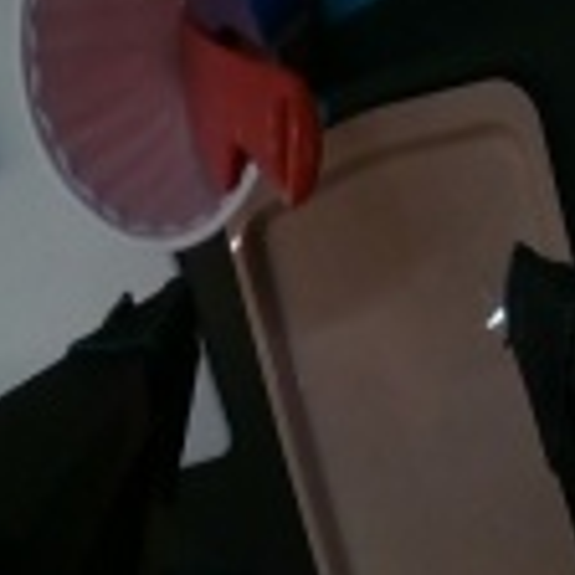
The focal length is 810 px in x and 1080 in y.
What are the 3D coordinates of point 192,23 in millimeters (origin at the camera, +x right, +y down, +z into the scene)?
(-38, -80, 322)

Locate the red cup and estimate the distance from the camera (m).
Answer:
(136,43), 0.334 m

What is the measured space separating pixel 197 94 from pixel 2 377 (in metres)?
0.21

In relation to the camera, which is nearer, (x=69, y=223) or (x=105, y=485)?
(x=105, y=485)

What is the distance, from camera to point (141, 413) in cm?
11.2

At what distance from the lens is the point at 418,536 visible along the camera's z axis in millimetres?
395

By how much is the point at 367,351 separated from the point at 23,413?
0.956 ft

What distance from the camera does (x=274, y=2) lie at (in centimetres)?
19.9

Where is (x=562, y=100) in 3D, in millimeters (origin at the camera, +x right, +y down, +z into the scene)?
(115, -59, 328)

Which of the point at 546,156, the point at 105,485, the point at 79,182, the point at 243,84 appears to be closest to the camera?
the point at 105,485

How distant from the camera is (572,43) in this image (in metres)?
0.32

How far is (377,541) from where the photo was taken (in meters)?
0.40

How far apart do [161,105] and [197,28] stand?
0.04 metres

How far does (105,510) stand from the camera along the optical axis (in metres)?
0.10

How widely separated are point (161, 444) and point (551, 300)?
6.2 centimetres

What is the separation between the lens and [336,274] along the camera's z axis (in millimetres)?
377

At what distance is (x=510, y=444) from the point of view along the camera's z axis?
369 millimetres

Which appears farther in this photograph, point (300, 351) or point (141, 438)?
point (300, 351)
